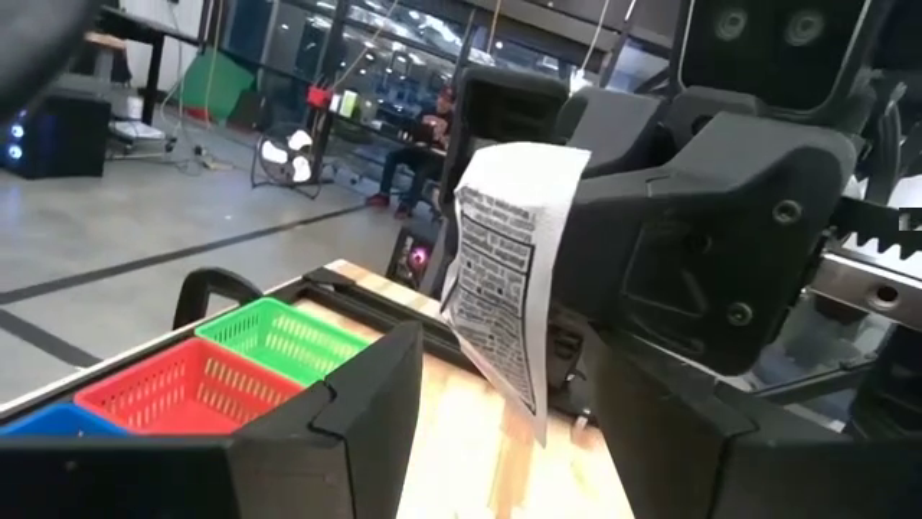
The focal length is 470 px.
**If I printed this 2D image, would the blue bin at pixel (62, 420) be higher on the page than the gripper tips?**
no

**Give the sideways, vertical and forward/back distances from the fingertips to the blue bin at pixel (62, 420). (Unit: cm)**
26.2 cm to the left, 13.5 cm down, 14.1 cm forward

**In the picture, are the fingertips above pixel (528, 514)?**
yes

